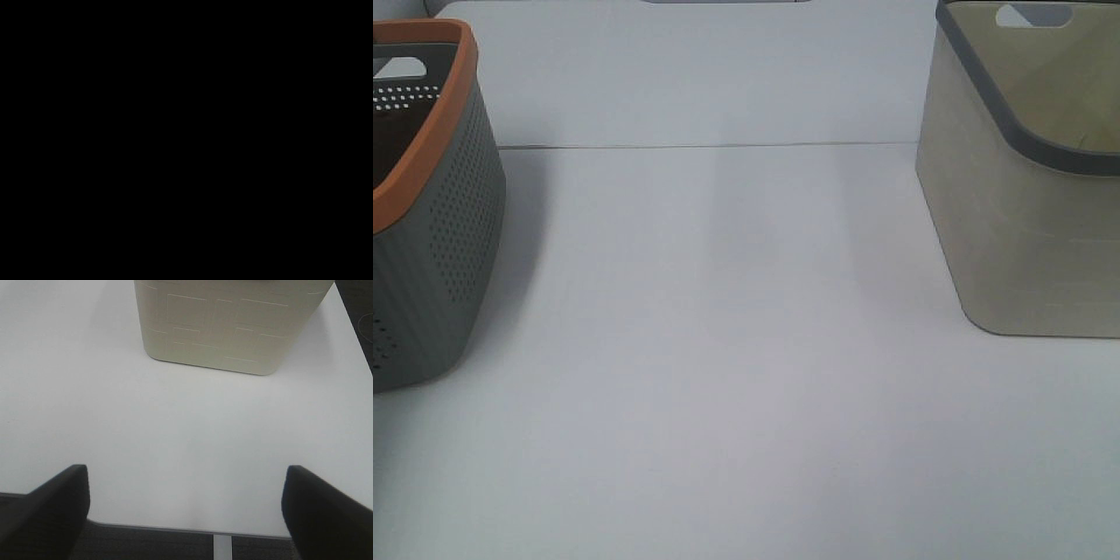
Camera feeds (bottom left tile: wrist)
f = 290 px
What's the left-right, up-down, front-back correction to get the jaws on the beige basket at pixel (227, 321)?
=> right by 57 millimetres, up by 45 millimetres, forward by 280 millimetres
